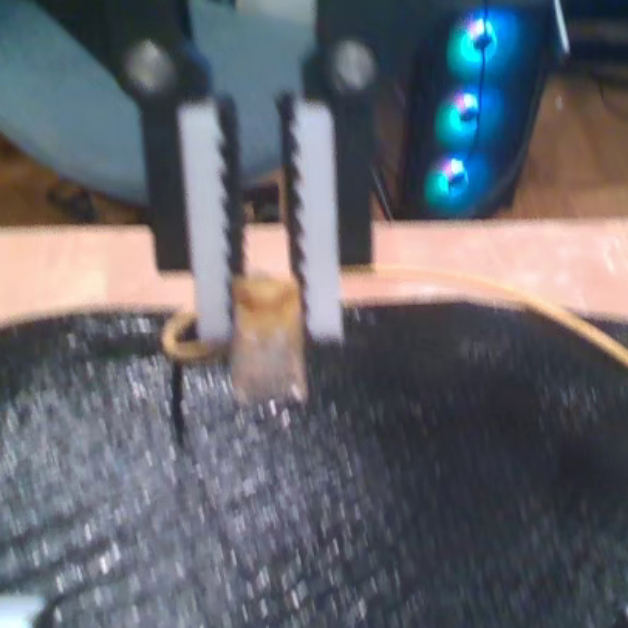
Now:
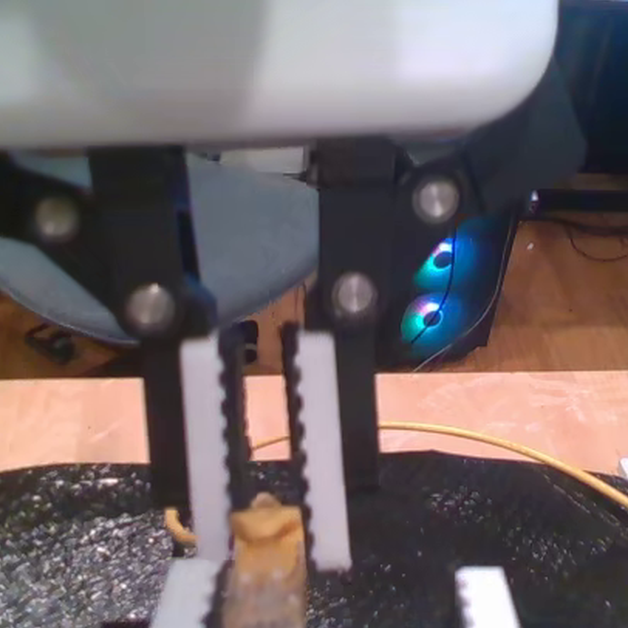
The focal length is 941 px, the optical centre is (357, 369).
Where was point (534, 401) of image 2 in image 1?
[564, 252]
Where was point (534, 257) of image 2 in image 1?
[563, 114]
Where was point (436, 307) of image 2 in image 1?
[461, 165]
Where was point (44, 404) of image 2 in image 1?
[71, 254]
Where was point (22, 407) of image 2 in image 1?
[50, 257]
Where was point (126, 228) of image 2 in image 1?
out of view
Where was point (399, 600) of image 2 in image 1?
[429, 440]
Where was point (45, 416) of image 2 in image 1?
[74, 266]
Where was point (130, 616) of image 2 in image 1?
[169, 452]
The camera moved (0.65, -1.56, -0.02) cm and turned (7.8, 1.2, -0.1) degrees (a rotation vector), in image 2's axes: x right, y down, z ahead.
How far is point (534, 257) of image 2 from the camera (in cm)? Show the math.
Same point in image 1: (563, 114)
Lens distortion: small
Corrected for the turn = (563, 114) rotated by (-7.8, -1.2, 0.1) degrees = (538, 249)
Shift in y = 249 - 257 = -8 px, too small to triangulate
Depth by eye ≈ 246.6 cm
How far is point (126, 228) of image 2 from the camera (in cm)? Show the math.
Same point in image 1: out of view, so can't triangulate
Depth by eye ≈ 13.6 cm
